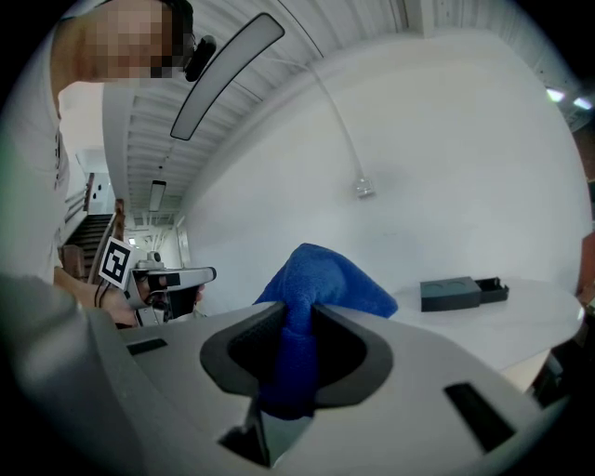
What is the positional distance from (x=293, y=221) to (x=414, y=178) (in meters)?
0.746

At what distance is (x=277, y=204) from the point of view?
1.020 metres

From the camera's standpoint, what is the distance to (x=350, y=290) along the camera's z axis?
12.2cm

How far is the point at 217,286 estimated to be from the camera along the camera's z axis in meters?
1.788

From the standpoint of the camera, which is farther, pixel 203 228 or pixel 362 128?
pixel 203 228

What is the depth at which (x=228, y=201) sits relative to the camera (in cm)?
141.6

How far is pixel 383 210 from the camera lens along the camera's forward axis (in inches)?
25.11

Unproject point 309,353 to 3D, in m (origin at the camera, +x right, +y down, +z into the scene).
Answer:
(0.009, 0.086, 0.086)

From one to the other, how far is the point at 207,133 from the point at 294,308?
6.911 feet

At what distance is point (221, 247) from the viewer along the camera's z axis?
1578mm

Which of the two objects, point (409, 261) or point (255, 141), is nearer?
point (409, 261)

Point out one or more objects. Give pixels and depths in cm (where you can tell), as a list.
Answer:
- dark case (461, 294)
- blue cloth (316, 284): 11.0 cm

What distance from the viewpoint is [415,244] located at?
1.844 feet

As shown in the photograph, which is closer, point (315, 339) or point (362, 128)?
point (315, 339)

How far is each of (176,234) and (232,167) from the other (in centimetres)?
341.8

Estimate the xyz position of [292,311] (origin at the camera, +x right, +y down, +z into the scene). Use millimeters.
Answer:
(-4, 56, 98)

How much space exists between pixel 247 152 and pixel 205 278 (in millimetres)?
1368

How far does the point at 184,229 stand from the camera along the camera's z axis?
2589 mm
